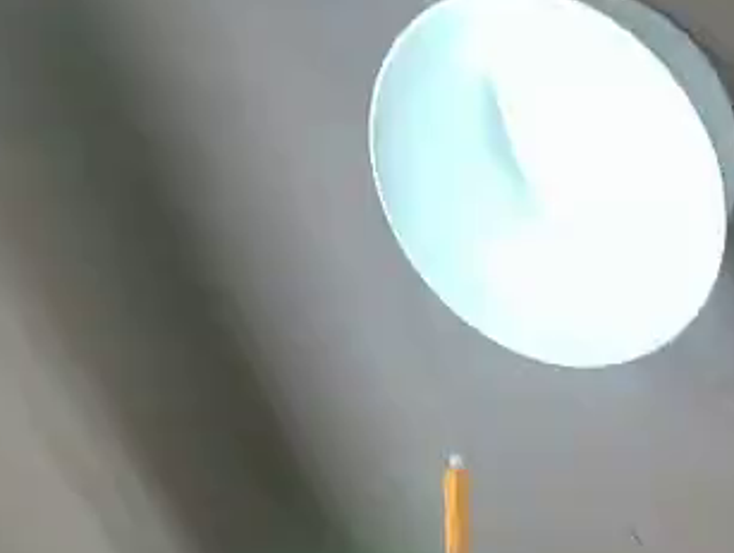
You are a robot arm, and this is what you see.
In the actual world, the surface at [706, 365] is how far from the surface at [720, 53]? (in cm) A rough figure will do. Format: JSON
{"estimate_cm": 11}
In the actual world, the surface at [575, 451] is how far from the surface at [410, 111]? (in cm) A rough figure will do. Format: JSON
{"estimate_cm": 16}
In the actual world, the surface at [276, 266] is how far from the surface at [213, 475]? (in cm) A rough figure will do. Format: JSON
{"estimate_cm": 20}
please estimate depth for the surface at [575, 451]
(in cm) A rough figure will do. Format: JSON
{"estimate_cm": 37}
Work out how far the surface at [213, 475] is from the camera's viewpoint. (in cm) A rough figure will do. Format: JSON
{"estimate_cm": 59}
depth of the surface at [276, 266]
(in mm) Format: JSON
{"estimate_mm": 444}
